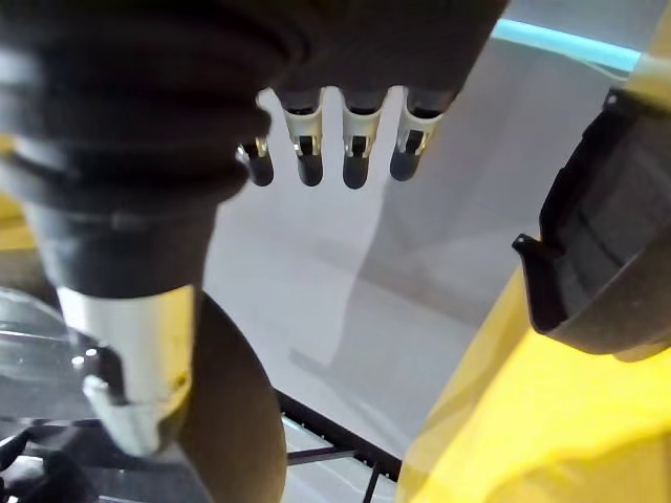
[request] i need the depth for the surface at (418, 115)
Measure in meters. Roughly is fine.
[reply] 0.12 m.
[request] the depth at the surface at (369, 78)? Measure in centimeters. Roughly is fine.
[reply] 9 cm.
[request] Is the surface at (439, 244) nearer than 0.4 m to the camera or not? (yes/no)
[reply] No.
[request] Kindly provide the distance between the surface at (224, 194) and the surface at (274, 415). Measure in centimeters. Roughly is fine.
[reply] 14 cm.
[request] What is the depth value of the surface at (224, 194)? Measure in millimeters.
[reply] 63 mm.
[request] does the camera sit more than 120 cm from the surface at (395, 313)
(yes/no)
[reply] No.
